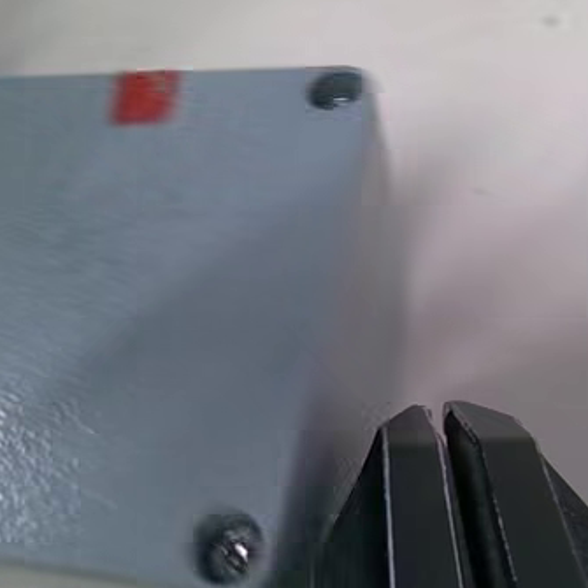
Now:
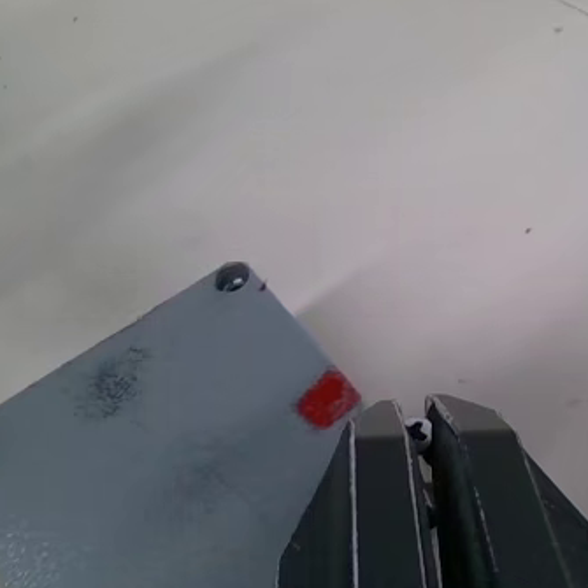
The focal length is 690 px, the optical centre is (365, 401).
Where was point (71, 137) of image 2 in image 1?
out of view
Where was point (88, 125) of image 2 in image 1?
out of view
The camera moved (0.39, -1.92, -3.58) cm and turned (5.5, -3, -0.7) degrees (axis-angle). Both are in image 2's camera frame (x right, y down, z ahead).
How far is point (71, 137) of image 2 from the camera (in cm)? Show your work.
In image 1: out of view, so can't triangulate
Depth ≈ 27.1 cm
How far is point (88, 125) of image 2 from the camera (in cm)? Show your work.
In image 1: out of view, so can't triangulate
Depth ≈ 27.3 cm
